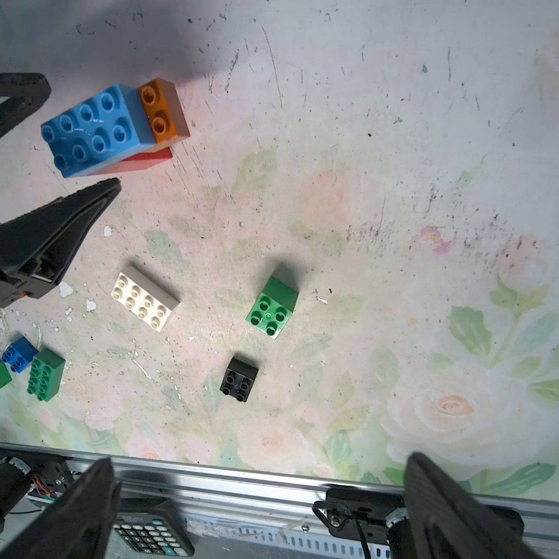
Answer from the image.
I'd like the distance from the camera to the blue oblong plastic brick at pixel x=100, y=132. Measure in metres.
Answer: Its depth is about 0.192m.
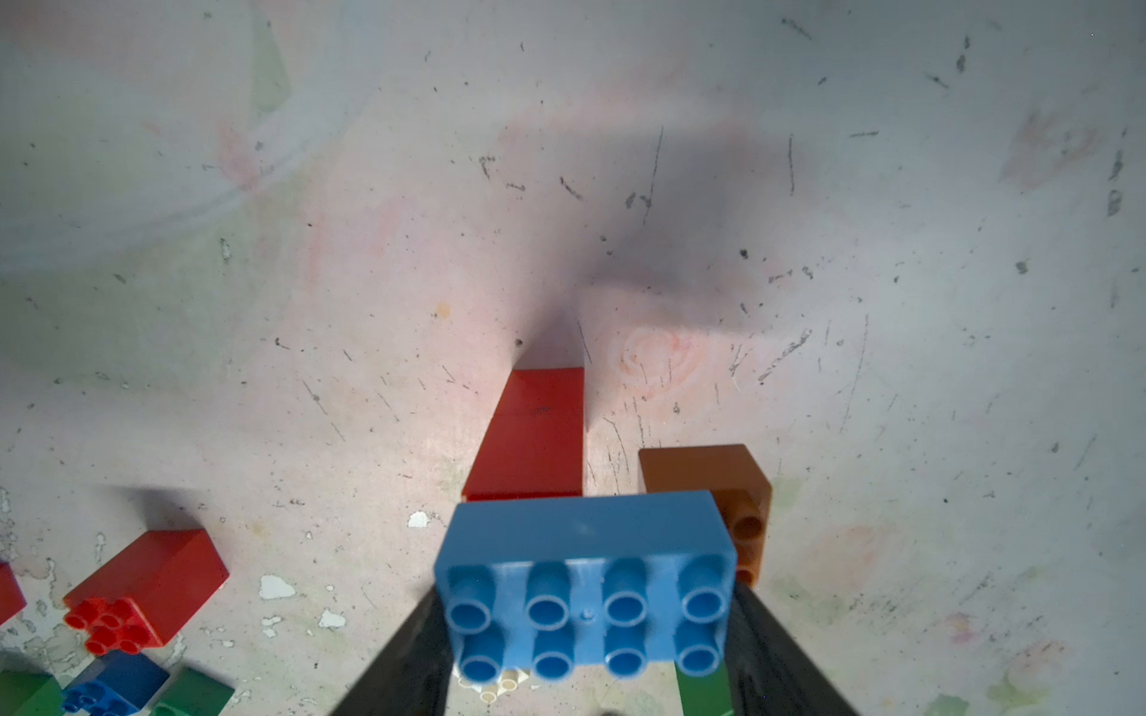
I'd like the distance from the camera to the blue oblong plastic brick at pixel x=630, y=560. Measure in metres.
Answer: Its depth is about 0.080m.
